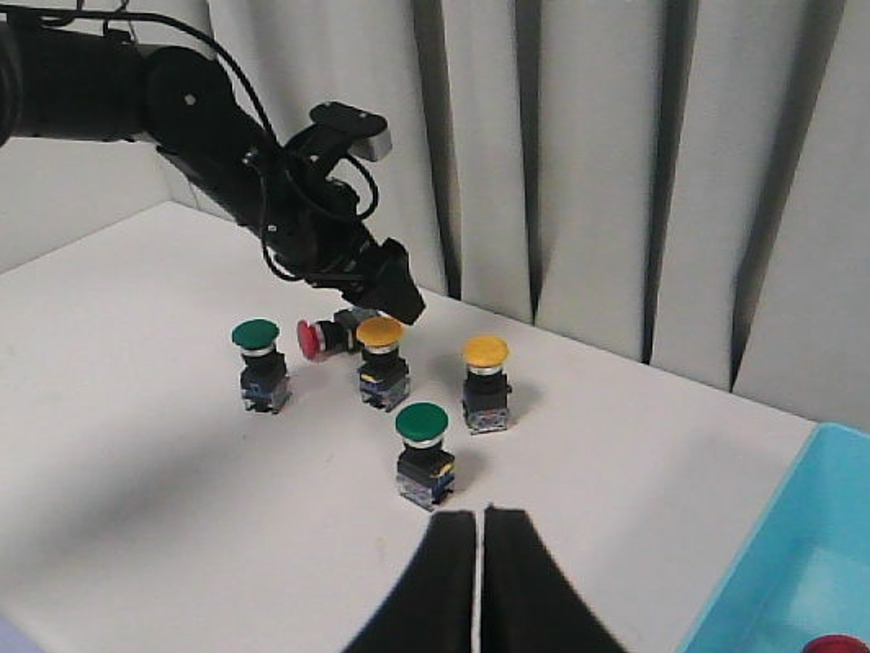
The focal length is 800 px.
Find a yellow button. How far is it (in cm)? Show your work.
Location: (486, 351)
Edge pixels: (463, 351), (507, 351)
Span in the image = 507 − 463 = 44 px
Physical span ≈ 3.5 cm
Depth = focal length × physical span / span in the image = 800 × 3.5 / 44 = 63.6 cm
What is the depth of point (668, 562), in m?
0.569
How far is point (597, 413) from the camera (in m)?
0.698
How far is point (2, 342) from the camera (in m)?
0.795
